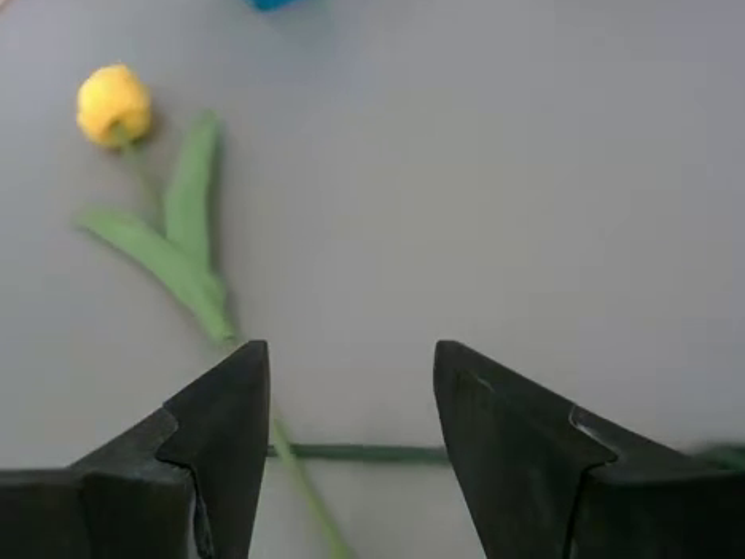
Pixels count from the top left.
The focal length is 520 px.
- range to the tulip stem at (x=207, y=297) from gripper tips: 93 mm
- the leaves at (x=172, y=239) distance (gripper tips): 119 mm
